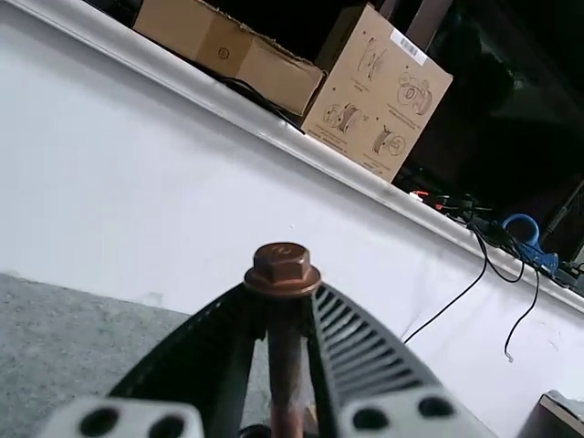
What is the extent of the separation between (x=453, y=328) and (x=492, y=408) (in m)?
0.351

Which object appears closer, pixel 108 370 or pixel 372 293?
pixel 108 370

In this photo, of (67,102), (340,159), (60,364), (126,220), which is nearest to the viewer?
(60,364)

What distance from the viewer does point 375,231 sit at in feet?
2.018

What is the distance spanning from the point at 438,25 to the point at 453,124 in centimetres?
23.9

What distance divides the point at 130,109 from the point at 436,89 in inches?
16.61

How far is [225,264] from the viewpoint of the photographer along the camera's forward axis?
0.513 m

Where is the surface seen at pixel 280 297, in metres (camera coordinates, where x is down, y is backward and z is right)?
(0.020, -0.108, -0.003)

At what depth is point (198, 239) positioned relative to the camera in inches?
19.05

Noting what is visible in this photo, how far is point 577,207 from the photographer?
1.019 metres

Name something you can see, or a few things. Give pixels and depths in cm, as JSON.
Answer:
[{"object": "copper bolt", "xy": [283, 274], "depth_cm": 11.1}]

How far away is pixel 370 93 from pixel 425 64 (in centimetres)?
9.3

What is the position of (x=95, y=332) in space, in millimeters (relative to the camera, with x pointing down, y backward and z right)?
(105, -385, -183)

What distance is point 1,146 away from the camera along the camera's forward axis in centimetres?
36.4

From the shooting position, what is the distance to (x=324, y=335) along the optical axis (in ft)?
0.308

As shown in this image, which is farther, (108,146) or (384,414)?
(108,146)

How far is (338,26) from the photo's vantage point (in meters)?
0.540

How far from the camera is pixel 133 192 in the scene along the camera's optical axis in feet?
1.414
